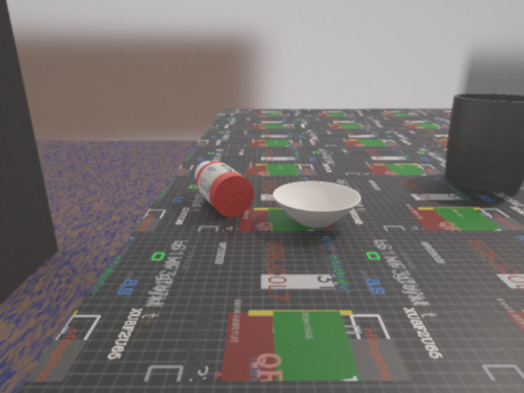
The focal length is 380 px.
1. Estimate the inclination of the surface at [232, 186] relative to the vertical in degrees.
0°.
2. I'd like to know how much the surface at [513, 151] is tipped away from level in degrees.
87°.
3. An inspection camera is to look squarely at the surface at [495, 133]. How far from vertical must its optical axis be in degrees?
89°.
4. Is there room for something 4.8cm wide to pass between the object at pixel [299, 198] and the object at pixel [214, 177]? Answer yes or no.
No.
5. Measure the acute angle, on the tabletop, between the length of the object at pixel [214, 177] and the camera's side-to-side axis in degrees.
64°.
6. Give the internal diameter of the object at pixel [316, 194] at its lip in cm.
8.2cm.
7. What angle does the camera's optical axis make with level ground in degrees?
20°.
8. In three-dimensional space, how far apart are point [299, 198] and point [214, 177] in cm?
9.1cm.
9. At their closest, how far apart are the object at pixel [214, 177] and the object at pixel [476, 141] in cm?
26.6cm.
